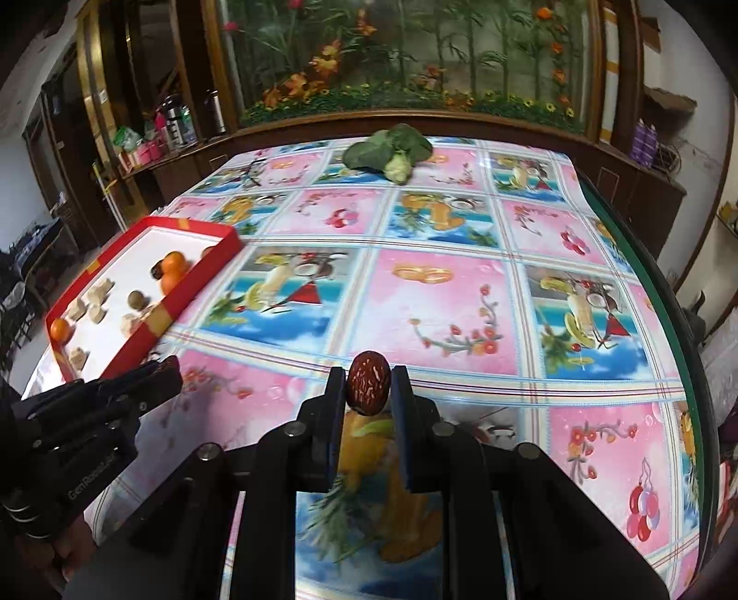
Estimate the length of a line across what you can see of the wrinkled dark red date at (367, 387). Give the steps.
Physical span ~ 2.6 cm
Edges: (364, 415), (373, 351)
Span in pixels = sqrt((373 - 364)**2 + (415 - 351)**2) = 65 px
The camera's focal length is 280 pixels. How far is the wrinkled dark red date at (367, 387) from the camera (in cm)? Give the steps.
Distance from the camera = focal length * physical span / span in pixels = 280 * 2.6 / 65 = 11.2 cm
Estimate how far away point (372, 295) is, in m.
0.23
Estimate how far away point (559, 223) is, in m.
0.29
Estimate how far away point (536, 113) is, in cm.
83.9
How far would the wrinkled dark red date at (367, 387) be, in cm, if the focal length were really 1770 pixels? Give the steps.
Distance from the camera = focal length * physical span / span in pixels = 1770 * 2.6 / 65 = 70.8 cm
